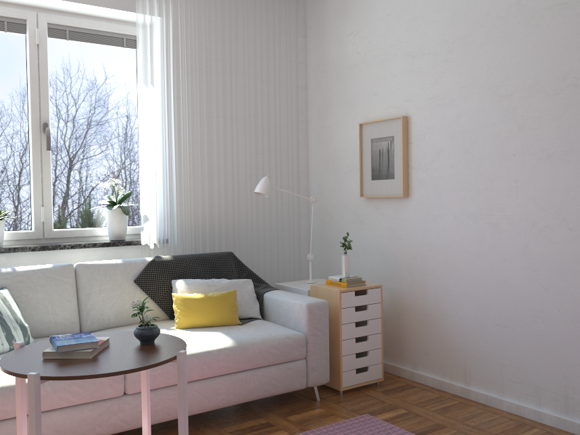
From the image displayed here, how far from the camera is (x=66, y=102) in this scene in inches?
158

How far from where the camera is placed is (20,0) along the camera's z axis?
3727 mm

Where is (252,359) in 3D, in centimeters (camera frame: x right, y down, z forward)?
(-20, 76, 321)

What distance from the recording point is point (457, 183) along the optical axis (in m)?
3.55

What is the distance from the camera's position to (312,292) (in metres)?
3.82

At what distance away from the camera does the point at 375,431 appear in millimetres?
3029

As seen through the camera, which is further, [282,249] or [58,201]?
[282,249]

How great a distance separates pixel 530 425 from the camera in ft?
10.1

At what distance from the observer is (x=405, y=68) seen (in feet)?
12.7

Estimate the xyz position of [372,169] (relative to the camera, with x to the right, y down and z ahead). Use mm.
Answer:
(565, -328, 4108)

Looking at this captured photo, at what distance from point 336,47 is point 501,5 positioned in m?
1.45

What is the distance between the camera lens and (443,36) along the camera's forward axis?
361cm

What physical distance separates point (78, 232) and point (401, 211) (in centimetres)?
216

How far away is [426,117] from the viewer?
3.74 meters

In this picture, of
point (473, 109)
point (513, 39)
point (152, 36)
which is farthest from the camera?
point (152, 36)

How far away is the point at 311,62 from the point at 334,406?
8.70 feet

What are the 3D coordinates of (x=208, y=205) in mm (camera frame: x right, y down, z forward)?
(-571, -83, 4223)

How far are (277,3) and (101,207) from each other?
198 cm

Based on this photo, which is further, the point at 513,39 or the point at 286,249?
the point at 286,249

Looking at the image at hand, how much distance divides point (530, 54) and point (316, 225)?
7.06 ft

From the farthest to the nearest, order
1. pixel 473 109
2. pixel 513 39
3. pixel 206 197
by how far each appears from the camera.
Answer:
pixel 206 197
pixel 473 109
pixel 513 39

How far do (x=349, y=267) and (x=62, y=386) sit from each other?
5.96 ft

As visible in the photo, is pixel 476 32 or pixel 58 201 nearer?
pixel 476 32
